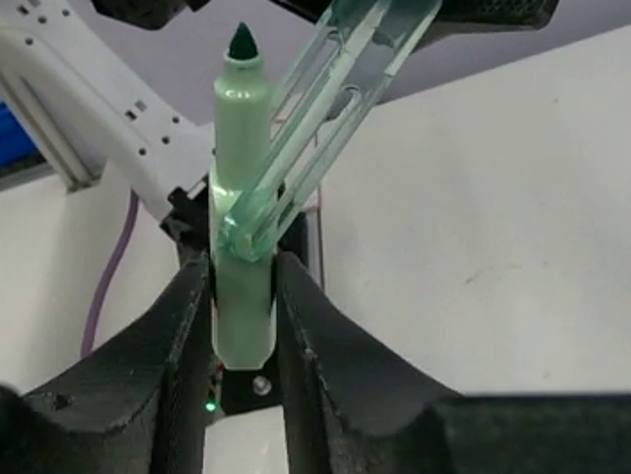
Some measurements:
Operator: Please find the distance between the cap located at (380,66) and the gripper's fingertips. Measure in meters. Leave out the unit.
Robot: 0.054
